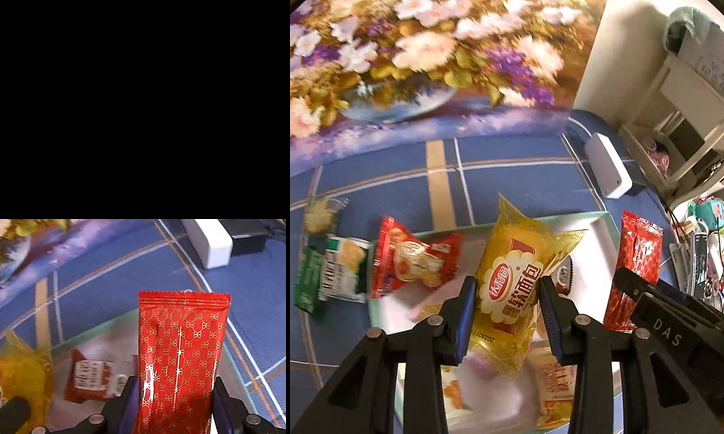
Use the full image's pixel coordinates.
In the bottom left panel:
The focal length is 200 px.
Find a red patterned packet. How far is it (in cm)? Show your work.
Location: (180, 359)
Opposite edges: (139, 378), (213, 385)
Size in pixels = sqrt((213 - 139)^2 + (385 - 378)^2) = 74 px
Actual size ≈ 4.3 cm
Depth = focal length * actual size / size in pixels = 200 * 4.3 / 74 = 11.6 cm
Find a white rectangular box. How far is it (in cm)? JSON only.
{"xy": [206, 232], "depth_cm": 21.4}
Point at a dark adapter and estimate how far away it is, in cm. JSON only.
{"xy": [247, 236], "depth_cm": 22.2}
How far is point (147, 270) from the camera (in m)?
0.263
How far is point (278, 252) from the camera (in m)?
0.250
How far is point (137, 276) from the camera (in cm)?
26.1
